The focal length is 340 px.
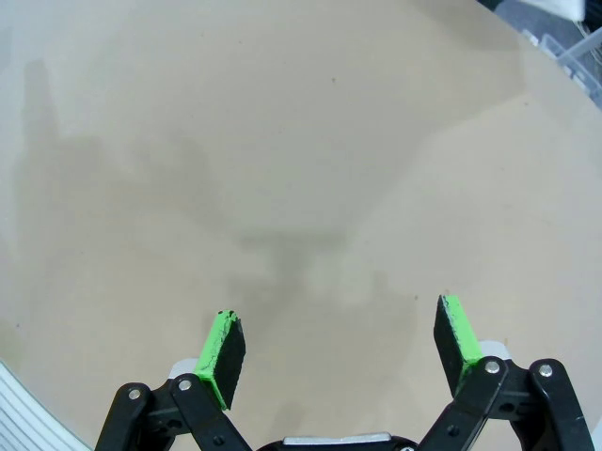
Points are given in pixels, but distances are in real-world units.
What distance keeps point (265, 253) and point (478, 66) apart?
0.292 m

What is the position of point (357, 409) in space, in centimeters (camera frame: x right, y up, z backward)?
(4.1, -14.0, -24.3)

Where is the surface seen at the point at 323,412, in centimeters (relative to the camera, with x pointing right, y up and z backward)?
(1.3, -14.1, -24.0)

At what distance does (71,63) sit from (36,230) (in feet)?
0.559

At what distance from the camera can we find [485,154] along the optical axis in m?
0.288

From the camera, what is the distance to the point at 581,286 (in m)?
0.285

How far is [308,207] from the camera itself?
261mm

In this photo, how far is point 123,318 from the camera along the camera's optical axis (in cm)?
23.3

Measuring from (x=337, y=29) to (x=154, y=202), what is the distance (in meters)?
0.230

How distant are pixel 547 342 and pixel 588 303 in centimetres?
8.1

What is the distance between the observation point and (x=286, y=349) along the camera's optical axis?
244mm

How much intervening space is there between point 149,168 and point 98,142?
0.059m

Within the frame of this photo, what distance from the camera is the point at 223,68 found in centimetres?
27.0

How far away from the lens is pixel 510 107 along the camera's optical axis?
301mm

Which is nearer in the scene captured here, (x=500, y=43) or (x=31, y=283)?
(x=31, y=283)

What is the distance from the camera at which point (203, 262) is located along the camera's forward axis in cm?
24.6

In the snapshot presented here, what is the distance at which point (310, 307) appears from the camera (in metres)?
0.250

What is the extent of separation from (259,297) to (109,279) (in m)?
0.120

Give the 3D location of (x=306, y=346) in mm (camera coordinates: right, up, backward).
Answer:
(0, -86, -246)

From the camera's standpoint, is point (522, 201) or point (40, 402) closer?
point (40, 402)
